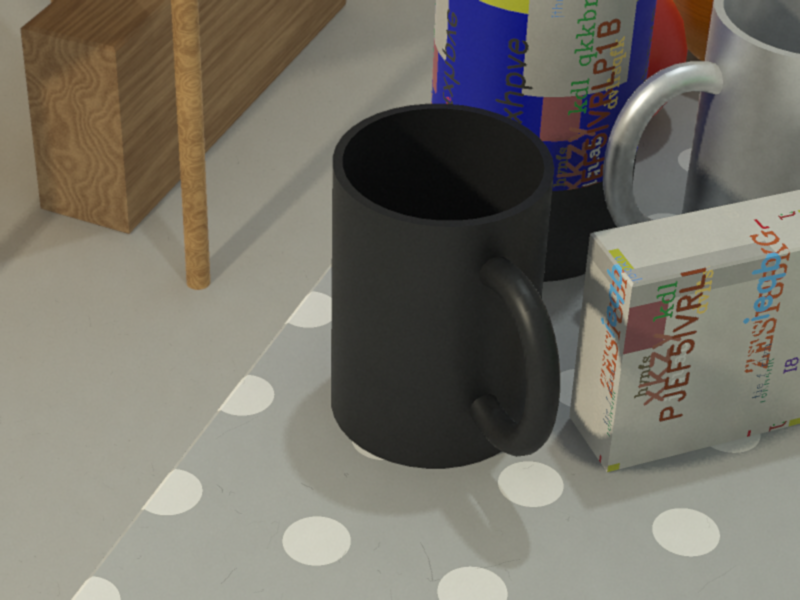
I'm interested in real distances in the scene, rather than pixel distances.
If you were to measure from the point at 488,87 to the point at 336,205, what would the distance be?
96mm

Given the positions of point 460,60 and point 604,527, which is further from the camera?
point 460,60

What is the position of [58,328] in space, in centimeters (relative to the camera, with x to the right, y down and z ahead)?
(-38.3, 3.2, 204.3)

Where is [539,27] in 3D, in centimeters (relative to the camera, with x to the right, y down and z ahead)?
(4.6, -8.9, 59.7)

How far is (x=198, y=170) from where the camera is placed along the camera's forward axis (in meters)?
2.007

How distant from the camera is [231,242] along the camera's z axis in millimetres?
2181

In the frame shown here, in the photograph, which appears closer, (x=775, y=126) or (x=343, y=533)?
(x=343, y=533)

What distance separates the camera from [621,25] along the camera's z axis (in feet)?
1.982

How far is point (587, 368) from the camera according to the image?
22.81 inches

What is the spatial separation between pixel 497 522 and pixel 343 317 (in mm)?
79

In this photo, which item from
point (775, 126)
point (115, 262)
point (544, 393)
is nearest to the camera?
point (544, 393)

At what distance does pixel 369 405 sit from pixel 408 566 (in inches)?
2.18

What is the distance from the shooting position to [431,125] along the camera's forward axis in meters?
0.577

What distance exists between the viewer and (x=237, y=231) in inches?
86.56

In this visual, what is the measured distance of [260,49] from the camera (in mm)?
2399

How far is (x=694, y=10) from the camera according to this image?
74.8cm

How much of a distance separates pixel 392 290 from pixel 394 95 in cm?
193.3
